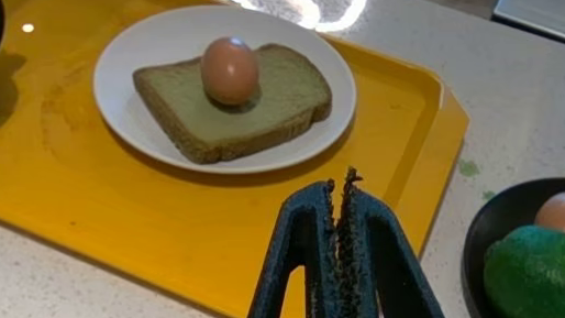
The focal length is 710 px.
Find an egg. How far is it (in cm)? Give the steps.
Position in the image: (231, 59)
Endpoints: (229, 37), (229, 105)
Size in the image = 105 - 37 = 68 px
Actual size: about 5.0 cm
Distance from the camera = focal length * actual size / size in the image = 710 * 5.0 / 68 = 52.2 cm
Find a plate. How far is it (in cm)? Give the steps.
Position in the image: (172, 37)
Endpoints: (93, 89), (355, 89)
Size in the image = 355 - 93 = 262 px
Actual size: about 20.2 cm
Distance from the camera = focal length * actual size / size in the image = 710 * 20.2 / 262 = 54.7 cm
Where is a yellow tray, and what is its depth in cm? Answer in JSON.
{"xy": [172, 225], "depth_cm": 47.9}
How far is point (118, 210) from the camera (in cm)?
48.3
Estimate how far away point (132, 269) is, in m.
0.44
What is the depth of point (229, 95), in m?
0.51
